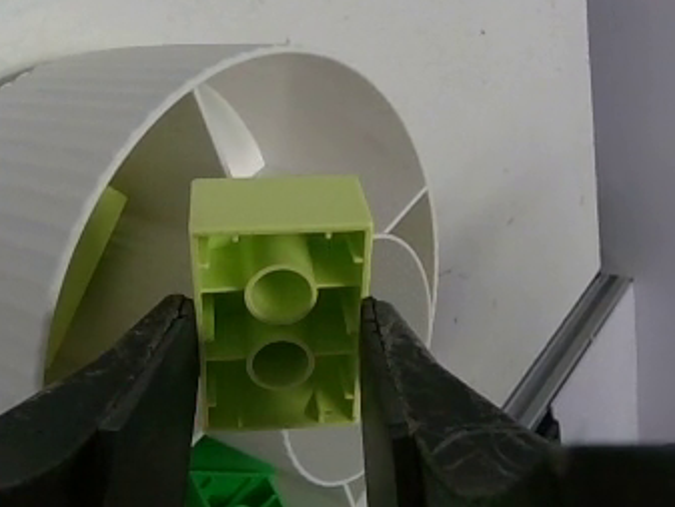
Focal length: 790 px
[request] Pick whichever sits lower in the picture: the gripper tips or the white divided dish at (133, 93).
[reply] The gripper tips.
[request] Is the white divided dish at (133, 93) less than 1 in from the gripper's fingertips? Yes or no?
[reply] No.
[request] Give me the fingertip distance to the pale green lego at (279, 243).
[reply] 1.7 cm.
